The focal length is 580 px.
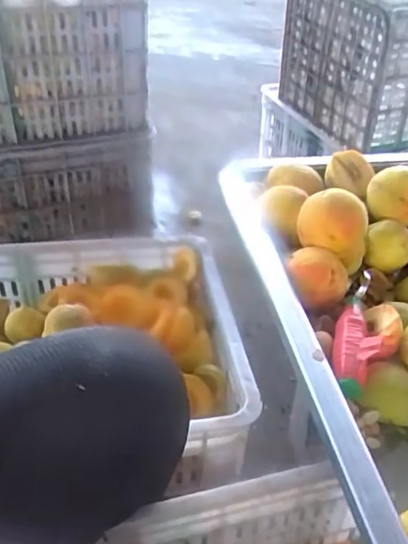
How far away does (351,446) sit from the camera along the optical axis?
35.9 centimetres

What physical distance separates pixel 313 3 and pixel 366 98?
267 mm

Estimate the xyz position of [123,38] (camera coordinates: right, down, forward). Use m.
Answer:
(-0.139, -0.406, 1.069)

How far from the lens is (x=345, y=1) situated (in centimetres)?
114.8

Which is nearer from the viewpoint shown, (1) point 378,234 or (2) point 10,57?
(1) point 378,234

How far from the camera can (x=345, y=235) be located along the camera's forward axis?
50.6 centimetres

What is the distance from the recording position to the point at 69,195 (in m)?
1.177

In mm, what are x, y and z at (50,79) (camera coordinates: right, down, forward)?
(-266, -333, 1066)

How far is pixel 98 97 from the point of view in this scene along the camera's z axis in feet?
3.600

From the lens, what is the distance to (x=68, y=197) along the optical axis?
1180mm

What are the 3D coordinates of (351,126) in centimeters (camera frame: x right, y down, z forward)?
(29.8, -28.7, 117.3)

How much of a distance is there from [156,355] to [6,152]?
0.779m

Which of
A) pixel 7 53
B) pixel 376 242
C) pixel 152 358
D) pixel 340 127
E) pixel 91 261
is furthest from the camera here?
pixel 340 127

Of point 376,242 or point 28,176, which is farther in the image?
point 28,176

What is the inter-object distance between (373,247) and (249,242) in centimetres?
15.7

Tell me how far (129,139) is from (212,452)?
72.1 centimetres

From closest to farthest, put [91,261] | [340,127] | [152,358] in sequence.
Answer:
1. [152,358]
2. [91,261]
3. [340,127]

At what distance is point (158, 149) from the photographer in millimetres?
1564

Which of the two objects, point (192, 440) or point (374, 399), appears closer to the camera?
point (374, 399)

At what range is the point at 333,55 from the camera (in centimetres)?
116.3

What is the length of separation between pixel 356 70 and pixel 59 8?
1.758 ft

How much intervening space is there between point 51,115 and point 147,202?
25.1 cm

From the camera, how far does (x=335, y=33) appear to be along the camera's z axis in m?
1.162
